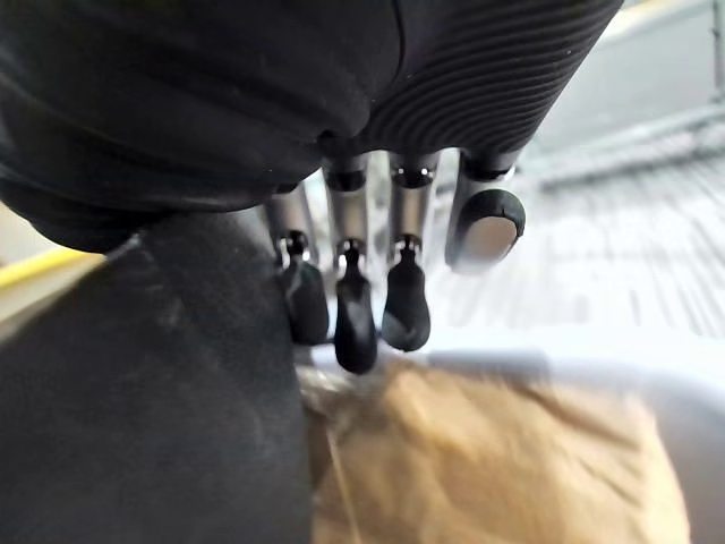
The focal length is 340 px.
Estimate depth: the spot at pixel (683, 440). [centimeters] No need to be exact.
13cm
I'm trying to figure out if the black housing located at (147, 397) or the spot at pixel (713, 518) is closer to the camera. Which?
the black housing located at (147, 397)
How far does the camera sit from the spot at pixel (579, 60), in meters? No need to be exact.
0.06m
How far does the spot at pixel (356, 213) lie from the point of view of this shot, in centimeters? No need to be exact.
13cm
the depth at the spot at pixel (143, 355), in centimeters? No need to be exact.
7cm
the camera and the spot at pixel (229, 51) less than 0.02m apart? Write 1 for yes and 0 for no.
0
